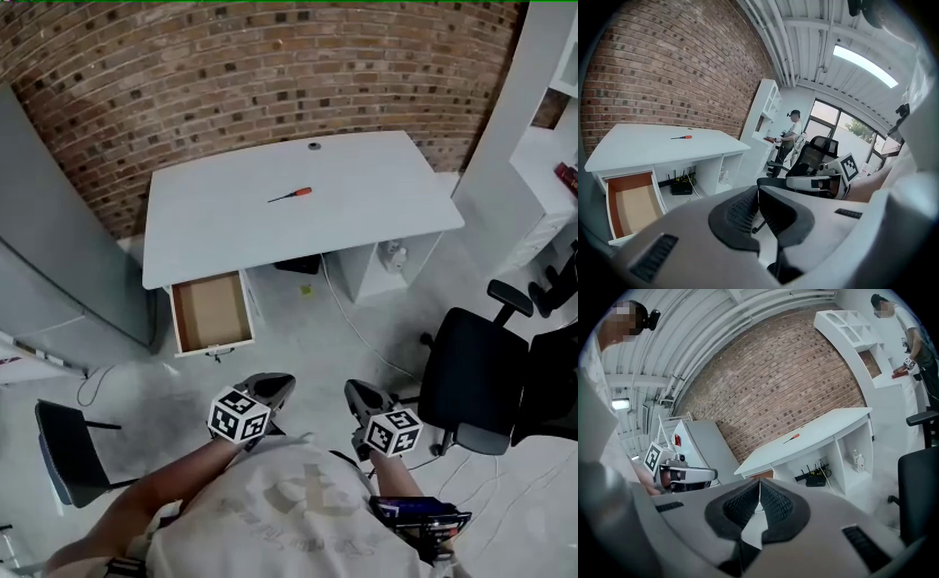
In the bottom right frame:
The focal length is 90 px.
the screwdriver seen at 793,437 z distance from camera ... 75.7 centimetres
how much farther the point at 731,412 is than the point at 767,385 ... 22.5 centimetres
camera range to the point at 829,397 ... 85.7 centimetres
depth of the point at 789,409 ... 104.1 centimetres
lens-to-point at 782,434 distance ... 113.0 centimetres
